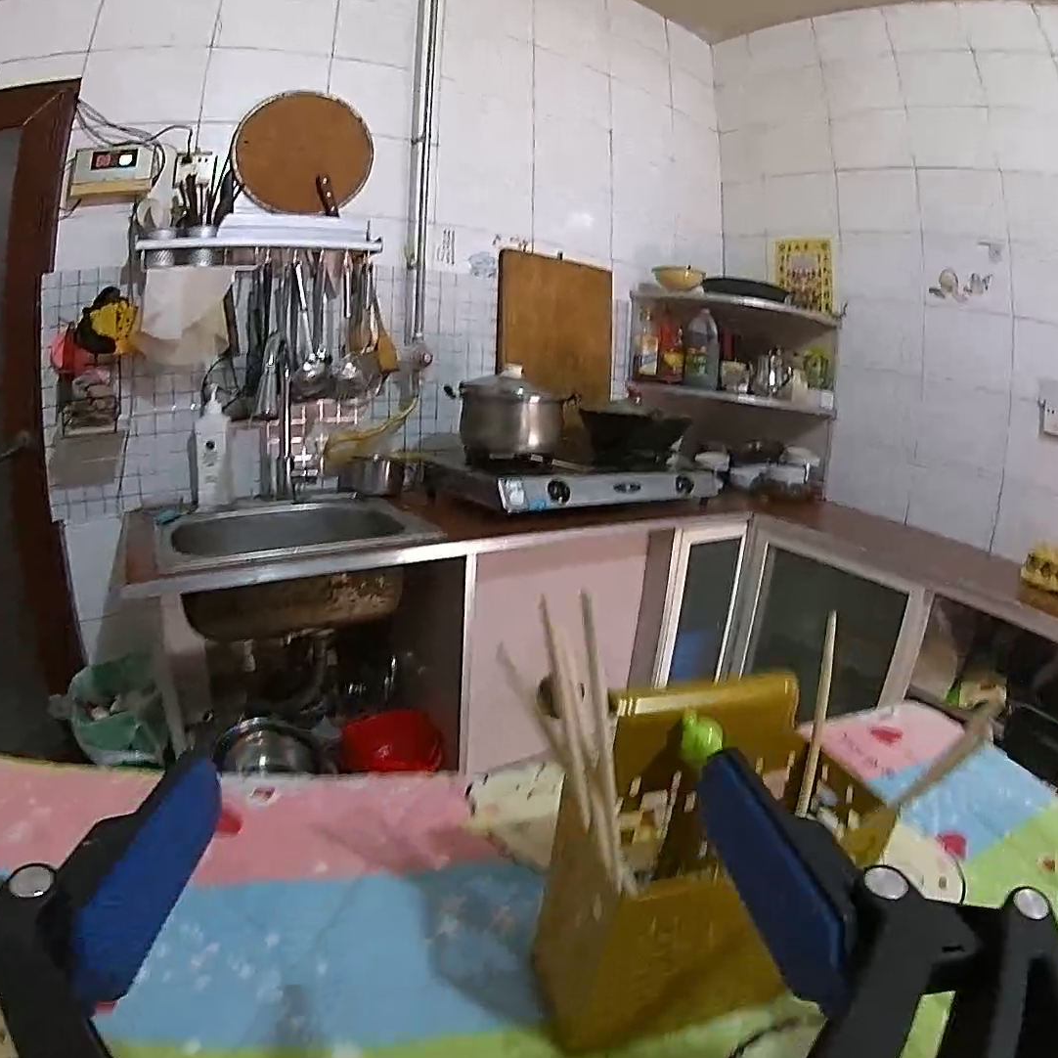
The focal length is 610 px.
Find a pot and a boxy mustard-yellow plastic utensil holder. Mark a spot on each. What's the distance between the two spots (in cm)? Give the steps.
Pot: pixel (507, 416), depth: about 129.8 cm
Boxy mustard-yellow plastic utensil holder: pixel (671, 953), depth: about 20.5 cm
Offset in the image plane: about 53.6 cm
Depth offset = 129.8 - 20.5 = 109.3 cm
Total distance = sqrt(offset in the image plane^2 + depth offset^2) = sqrt(53.6^2 + 109.3^2) = 121.7 cm
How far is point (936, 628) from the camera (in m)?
1.12
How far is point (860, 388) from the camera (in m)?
1.63
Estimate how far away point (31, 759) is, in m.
1.33
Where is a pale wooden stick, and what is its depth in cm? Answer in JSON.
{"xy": [807, 790], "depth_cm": 26.2}
